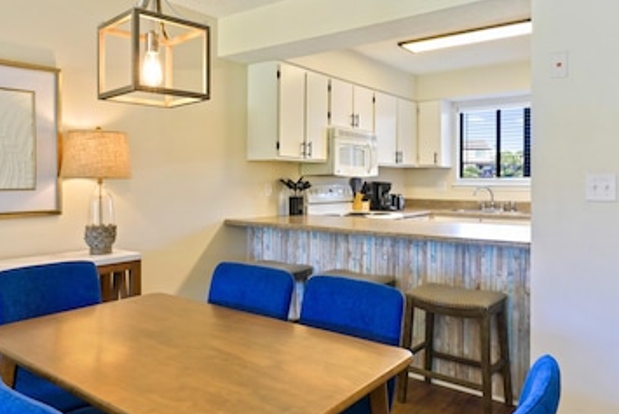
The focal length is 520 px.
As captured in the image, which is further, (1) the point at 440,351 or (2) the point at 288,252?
(2) the point at 288,252

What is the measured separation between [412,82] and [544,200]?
11.9 feet

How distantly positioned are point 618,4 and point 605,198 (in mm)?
835

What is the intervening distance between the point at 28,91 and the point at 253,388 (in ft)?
7.40

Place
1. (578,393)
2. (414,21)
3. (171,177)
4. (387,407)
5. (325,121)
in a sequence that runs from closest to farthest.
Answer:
(387,407) < (578,393) < (414,21) < (171,177) < (325,121)

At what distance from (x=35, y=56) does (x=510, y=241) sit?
2687 mm

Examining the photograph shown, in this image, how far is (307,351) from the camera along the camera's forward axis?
5.13 feet

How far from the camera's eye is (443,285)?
9.71ft

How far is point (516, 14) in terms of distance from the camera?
2.84 metres

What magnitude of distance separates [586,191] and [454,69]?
3.51m

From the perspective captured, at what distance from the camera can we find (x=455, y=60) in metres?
5.05

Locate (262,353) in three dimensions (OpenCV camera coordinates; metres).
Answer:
(-0.14, 0.43, 1.56)

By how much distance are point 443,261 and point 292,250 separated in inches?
46.4

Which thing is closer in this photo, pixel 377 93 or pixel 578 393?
pixel 578 393

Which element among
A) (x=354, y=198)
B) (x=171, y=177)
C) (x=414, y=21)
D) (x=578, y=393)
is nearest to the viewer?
(x=578, y=393)

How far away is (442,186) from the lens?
6.09 m

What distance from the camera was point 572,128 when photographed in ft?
7.64

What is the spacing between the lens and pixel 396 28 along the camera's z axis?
3047 mm

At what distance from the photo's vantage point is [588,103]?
2279 mm

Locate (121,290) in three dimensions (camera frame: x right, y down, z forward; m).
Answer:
(-1.03, 0.45, 2.89)

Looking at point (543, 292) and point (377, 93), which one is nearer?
point (543, 292)

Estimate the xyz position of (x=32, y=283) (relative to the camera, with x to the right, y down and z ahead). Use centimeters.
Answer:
(-112, 31, 214)

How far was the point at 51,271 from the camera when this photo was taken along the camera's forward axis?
2.22m
